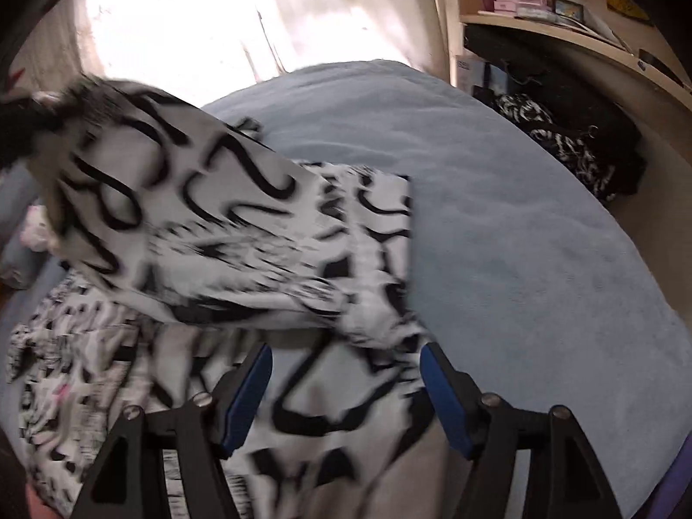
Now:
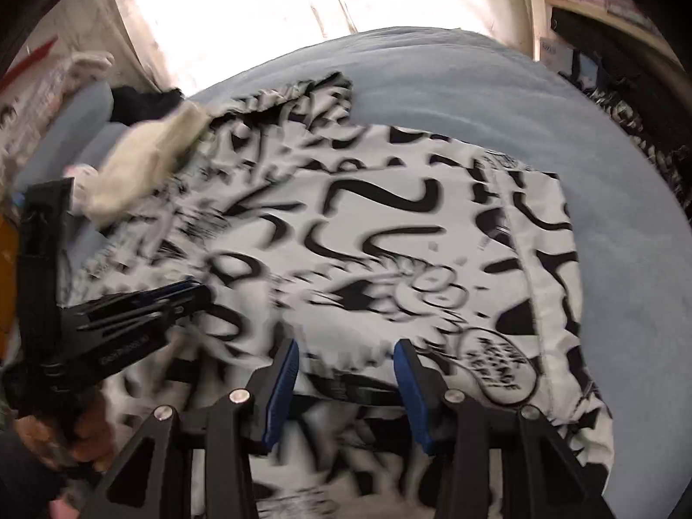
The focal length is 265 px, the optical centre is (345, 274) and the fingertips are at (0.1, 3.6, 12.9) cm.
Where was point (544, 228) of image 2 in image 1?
[379, 213]
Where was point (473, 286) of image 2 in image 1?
[305, 246]
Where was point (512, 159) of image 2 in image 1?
[369, 168]
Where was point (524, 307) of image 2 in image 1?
[345, 260]
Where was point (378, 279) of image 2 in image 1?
[232, 242]
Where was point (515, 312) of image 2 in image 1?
[337, 263]
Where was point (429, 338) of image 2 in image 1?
[259, 281]
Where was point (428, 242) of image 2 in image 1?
[277, 220]
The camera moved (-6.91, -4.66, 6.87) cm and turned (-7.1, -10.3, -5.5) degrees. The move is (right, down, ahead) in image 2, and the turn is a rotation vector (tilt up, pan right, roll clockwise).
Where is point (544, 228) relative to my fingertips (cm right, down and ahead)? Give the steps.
In image 1: (379, 213)
Lens distortion: too large to triangulate
Depth by eye ≈ 16.1 cm
Right of the camera ≈ 15.5 cm
Down from the camera ≈ -3.6 cm
From the fingertips = (right, down, depth) - fingertips = (15.5, -3.6, 16.1) - (0.1, 3.6, 12.9) = (15.4, -7.2, 3.2) cm
Is that point where the fingertips would close? no
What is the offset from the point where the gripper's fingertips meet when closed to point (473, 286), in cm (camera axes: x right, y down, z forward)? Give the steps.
In image 1: (305, 246)
Lens distortion: too large to triangulate
Depth by eye ≈ 15.5 cm
Right of the camera ≈ 8.2 cm
Down from the camera ≈ 0.7 cm
From the fingertips = (right, down, depth) - fingertips = (8.2, 0.7, 15.5) - (0.1, 3.6, 12.9) = (8.1, -2.9, 2.6) cm
Is that point where the fingertips would close? no
